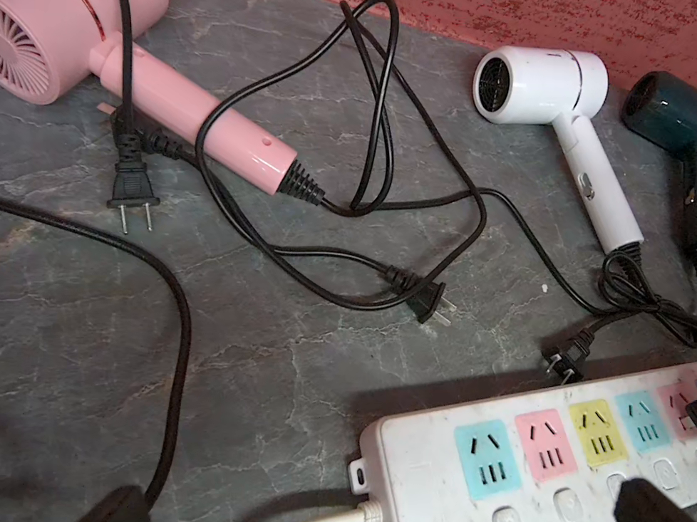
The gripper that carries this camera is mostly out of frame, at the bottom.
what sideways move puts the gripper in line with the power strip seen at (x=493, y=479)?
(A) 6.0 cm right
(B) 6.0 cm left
A

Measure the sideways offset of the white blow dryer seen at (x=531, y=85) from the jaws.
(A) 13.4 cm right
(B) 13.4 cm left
A

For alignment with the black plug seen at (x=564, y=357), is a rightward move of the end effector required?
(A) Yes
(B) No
A

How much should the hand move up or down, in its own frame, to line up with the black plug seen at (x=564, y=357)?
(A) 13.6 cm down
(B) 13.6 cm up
A

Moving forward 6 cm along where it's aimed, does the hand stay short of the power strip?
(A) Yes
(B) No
A

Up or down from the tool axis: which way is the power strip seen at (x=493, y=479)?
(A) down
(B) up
A

